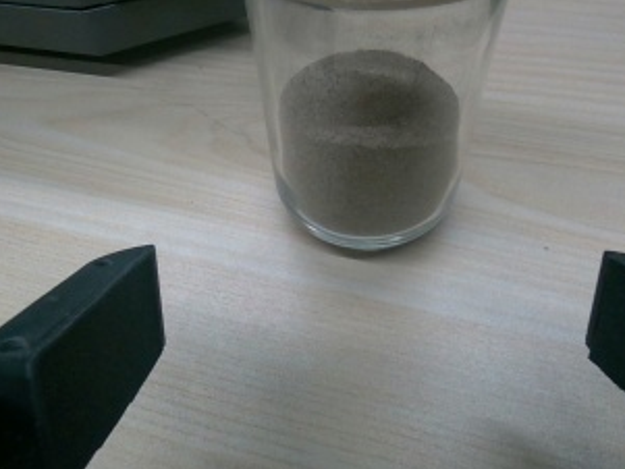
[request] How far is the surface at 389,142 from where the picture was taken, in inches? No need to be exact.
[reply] 4
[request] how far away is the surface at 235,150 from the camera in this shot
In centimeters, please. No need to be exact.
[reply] 18
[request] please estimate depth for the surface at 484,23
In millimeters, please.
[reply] 100
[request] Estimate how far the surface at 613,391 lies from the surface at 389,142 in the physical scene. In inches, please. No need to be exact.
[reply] 3
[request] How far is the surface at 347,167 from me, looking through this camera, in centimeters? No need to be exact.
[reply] 12
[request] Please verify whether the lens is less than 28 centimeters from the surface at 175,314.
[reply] Yes
